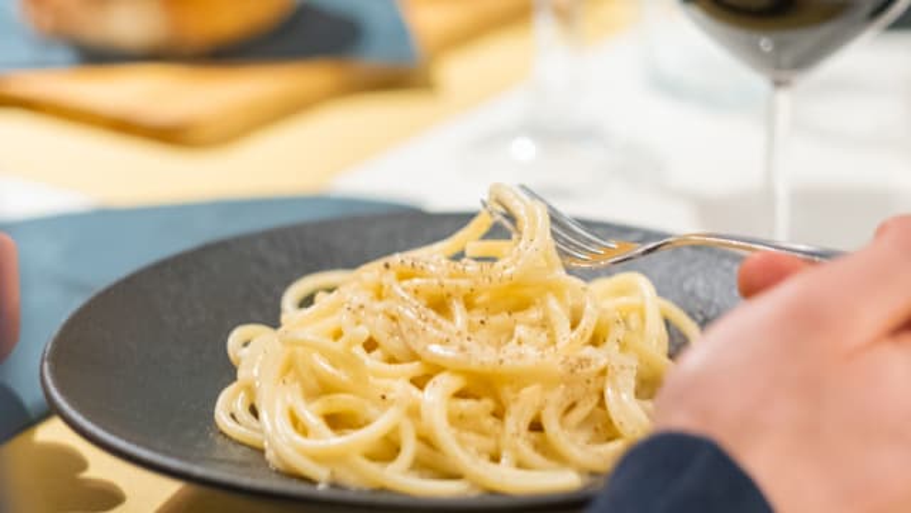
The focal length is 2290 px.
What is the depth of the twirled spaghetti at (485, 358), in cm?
76.3
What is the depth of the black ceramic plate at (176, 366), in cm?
80.0
